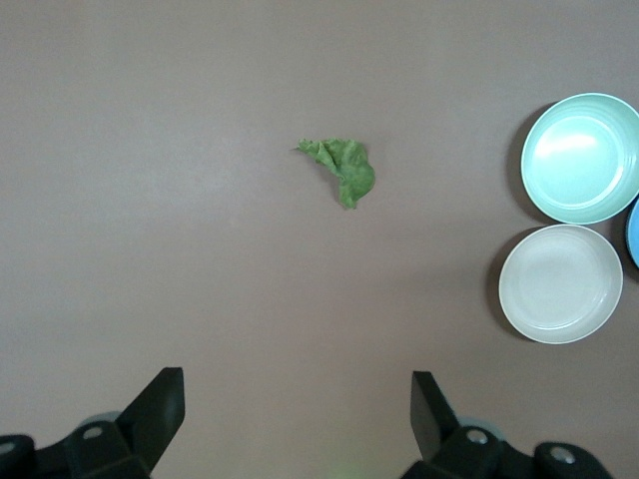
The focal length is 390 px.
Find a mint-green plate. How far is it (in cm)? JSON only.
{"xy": [580, 157], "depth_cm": 60.7}
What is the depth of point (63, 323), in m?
0.661
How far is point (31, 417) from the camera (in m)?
0.686
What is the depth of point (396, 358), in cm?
66.3
